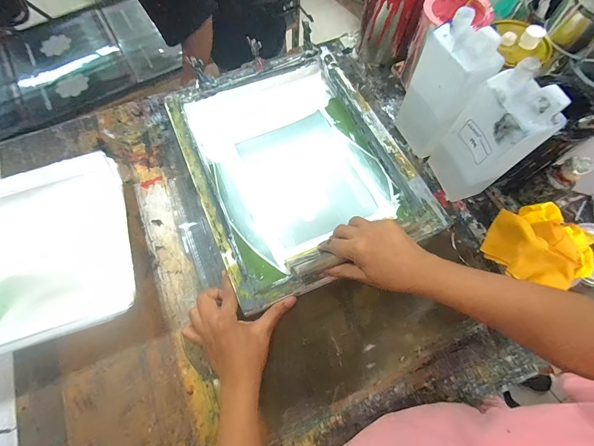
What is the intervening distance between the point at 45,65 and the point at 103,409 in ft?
4.486

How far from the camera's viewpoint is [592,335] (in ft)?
0.928

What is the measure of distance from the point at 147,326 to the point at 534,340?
51.0 centimetres

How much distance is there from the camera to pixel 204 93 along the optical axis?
22.50 inches

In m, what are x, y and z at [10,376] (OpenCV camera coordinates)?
(-0.417, 0.223, 0.421)

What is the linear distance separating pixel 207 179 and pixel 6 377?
0.408 meters

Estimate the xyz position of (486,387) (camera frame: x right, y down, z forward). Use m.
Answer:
(0.270, 0.235, 0.414)

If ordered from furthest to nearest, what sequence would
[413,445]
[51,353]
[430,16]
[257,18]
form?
[257,18], [430,16], [51,353], [413,445]

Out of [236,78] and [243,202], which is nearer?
[243,202]

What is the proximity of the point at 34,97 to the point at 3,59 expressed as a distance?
31.0 cm

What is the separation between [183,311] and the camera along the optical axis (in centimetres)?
45.5

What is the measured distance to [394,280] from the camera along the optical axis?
0.369 metres

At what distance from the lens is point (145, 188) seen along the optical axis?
54.1 cm

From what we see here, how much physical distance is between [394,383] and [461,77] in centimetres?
43.9

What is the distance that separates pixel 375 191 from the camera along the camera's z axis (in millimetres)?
531

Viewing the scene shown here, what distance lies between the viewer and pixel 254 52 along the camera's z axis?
58.0cm

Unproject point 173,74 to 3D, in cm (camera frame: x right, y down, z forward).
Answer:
(-47.0, -56.7, 110.6)

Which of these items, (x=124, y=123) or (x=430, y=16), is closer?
(x=430, y=16)

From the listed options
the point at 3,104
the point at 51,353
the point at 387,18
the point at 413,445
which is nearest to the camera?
the point at 413,445

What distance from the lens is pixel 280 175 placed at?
552 millimetres

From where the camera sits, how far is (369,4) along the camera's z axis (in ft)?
1.821

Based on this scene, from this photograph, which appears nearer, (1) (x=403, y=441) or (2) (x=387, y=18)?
(1) (x=403, y=441)

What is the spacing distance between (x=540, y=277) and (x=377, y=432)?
30.8cm
